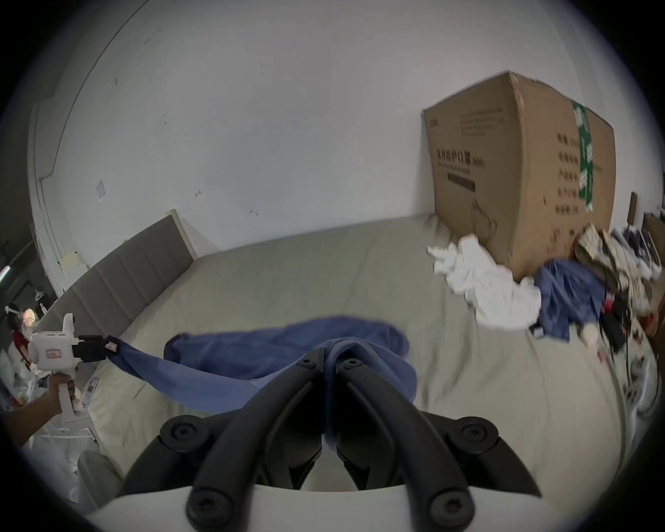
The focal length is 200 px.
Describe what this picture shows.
Two grippers, one held by a person's hand at the left, hold a blue piece of fabric over a bed, with a big cardboard box and piles of clothes or cloth on the right.
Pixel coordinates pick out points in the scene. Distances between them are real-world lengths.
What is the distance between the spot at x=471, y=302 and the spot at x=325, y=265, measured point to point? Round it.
approximately 45 cm
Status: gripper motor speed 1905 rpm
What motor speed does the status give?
1905 rpm
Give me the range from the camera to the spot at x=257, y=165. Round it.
approximately 88 cm
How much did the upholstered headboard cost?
Can't tell from the photo.
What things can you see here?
A bed with a grey headboard, blue fabric, white cloth, a cardboard box, a white wall, two grippers and a person's hand.
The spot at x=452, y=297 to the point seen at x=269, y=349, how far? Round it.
approximately 42 cm
